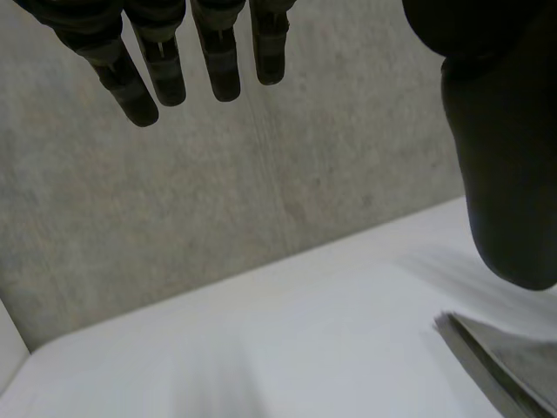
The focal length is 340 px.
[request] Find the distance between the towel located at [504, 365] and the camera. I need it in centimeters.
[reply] 36.3cm
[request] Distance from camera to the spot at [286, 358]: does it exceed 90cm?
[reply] nope
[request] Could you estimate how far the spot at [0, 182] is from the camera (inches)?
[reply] 23.5in
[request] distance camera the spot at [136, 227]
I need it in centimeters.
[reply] 67.8cm
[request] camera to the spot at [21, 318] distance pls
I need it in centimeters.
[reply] 65.3cm
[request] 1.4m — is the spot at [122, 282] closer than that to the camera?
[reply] yep
